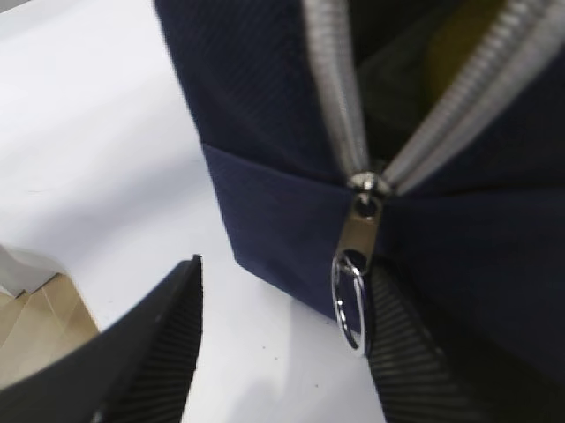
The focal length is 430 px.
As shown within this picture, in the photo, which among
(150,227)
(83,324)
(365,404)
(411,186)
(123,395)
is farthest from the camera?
(83,324)

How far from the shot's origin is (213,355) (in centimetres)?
19.0

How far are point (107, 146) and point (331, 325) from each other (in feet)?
0.65

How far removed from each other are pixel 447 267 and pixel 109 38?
1.335 feet

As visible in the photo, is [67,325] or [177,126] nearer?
[177,126]

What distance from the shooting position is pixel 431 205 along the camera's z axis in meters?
0.09

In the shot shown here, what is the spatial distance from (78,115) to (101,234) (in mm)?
131

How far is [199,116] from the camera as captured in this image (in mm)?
102

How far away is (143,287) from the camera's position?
21.3 cm

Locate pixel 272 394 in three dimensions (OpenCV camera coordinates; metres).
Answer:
(-0.005, 0.079, 0.174)

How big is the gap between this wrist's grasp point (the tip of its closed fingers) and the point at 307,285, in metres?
0.03

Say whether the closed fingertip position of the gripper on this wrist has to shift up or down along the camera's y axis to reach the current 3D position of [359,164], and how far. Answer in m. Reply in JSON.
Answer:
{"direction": "up", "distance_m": 0.032}

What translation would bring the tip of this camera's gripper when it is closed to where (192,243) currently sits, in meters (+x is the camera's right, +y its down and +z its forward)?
(-0.047, 0.000, 0.106)

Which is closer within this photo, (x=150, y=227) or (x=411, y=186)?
(x=411, y=186)

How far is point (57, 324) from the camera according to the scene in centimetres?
110.9

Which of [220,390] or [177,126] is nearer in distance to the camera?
[220,390]

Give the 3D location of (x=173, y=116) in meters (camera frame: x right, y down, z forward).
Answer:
(-0.078, -0.055, 0.305)

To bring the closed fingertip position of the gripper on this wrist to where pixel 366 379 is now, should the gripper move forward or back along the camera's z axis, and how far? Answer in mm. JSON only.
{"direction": "forward", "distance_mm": 49}

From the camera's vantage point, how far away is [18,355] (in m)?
1.07

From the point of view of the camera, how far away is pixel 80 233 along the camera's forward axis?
0.24 m

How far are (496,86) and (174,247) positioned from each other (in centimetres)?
19.2

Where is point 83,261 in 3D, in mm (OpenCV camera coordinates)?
(-105, 35, 228)

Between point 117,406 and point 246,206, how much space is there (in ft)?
0.23

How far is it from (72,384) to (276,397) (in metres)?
0.12

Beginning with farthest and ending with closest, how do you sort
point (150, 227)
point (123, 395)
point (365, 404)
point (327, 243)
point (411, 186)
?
point (150, 227) > point (365, 404) > point (327, 243) > point (411, 186) > point (123, 395)

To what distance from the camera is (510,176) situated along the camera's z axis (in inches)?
3.04

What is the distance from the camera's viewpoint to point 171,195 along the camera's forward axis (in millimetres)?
252
